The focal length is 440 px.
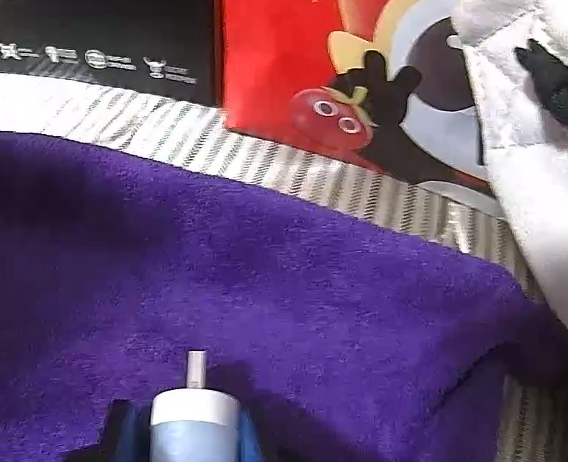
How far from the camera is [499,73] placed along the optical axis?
0.097 m

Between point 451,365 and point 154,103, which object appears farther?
point 154,103

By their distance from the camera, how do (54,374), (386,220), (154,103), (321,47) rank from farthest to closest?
(154,103)
(386,220)
(321,47)
(54,374)

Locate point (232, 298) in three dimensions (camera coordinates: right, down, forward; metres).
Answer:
(-0.016, 0.021, 0.138)

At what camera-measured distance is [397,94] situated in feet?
0.488

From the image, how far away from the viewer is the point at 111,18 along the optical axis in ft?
0.590

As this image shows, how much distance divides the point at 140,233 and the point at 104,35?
0.383ft

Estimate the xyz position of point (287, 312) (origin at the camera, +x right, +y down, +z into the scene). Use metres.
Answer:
(0.001, 0.025, 0.136)

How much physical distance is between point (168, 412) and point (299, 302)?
5.2 centimetres

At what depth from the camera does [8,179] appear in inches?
5.44

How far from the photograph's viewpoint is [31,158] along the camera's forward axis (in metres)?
0.134

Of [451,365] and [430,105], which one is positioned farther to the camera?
[430,105]

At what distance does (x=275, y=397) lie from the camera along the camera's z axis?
125 millimetres

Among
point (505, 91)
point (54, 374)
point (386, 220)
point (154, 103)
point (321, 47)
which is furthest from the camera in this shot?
point (154, 103)

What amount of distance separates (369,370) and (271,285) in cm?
4.0

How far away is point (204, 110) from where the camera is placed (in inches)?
8.20

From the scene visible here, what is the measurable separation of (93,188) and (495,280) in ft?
0.413

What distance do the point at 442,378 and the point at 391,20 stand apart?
4.25 inches

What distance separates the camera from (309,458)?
11.6cm

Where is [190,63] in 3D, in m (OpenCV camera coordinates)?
(-0.040, -0.079, 0.193)

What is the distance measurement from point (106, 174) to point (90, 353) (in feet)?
0.188

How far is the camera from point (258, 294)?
137 mm
